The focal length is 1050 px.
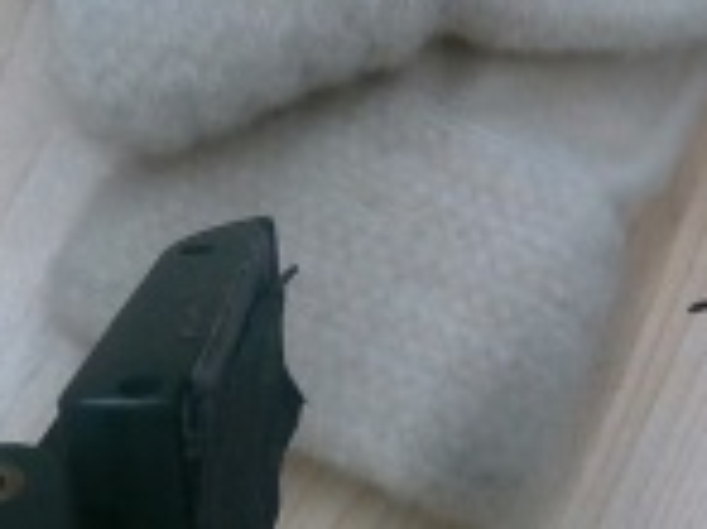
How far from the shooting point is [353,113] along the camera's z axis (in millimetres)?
153

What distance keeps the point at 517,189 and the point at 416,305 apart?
0.023 metres

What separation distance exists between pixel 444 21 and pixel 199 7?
0.109ft

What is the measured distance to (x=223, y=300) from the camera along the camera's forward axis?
3.67 inches

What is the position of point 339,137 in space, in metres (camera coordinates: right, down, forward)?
(-0.002, -0.018, 0.152)

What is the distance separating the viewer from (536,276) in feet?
0.484

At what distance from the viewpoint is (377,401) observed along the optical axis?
5.57 inches

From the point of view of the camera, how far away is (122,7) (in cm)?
14.2

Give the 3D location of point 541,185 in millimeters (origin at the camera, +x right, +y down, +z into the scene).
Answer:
(28, -12, 153)

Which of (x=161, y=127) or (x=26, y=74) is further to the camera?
(x=26, y=74)

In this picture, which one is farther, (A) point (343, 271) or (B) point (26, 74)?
(B) point (26, 74)

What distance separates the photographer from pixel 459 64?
15.7cm

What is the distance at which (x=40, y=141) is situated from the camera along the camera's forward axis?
175 mm

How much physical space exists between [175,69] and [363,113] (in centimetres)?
2.8

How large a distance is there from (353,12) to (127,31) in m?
0.030

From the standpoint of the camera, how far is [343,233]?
149mm

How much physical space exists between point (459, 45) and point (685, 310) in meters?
0.055

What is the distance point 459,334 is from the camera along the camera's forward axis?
0.144 m

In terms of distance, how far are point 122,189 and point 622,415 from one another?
0.271 ft

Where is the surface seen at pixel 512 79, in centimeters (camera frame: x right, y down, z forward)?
(2.4, -2.8, 15.9)
